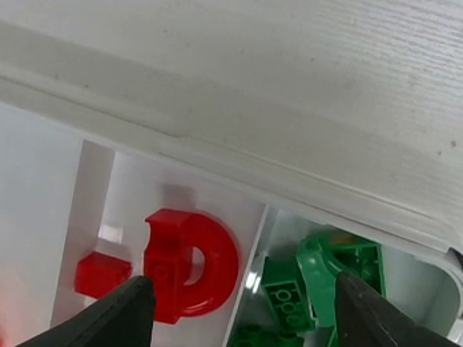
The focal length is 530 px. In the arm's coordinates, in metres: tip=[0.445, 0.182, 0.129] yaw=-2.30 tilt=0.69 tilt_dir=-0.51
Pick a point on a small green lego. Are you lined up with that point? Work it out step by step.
Small green lego: pixel (281, 274)
Spot straight below the gripper: (286, 221)
Gap right in the image ~ 0.000 m
Gap up in the image ~ -0.020 m
Image right, in the arm's axes = (cos(yaw), sin(yaw)) = (cos(-2.30), sin(-2.30)) = (-0.666, -0.746)
Image up, in the arm's axes = (-sin(yaw), cos(yaw)) = (0.746, -0.666)
Move = gap right * image right + gap up * image up = 0.000 * (-0.666, -0.746) + (-0.020) * (0.746, -0.666) = (-0.015, 0.013) m
Target = tip + move = (0.445, 0.182) + (-0.015, 0.013) = (0.430, 0.195) m
Distance to move = sqrt((-0.015)**2 + 0.013**2) = 0.01985 m
Lined up (within 0.02 m)? 0.01985 < 0.02, so yes
